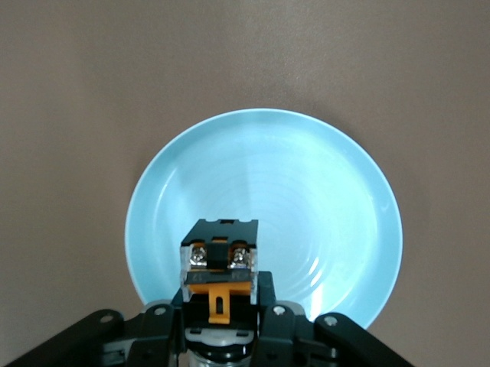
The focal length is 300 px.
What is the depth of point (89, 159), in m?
0.212
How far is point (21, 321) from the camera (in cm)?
23.9
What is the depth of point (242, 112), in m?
0.183
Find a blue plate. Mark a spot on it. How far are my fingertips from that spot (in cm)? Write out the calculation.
Where the fingertips would meet: at (228, 298), depth ≈ 16.4 cm
Blue plate: at (278, 167), depth ≈ 20.5 cm
Forward = object depth − fingertip depth = 20.5 − 16.4 = 4.1 cm
Right of the fingertips ≈ 3.2 cm
Down from the fingertips ≈ -7.5 cm
Straight-line distance = √(forward² + right² + down²) = √(4.1² + 3.2² + (-7.5)²) = 9.1 cm
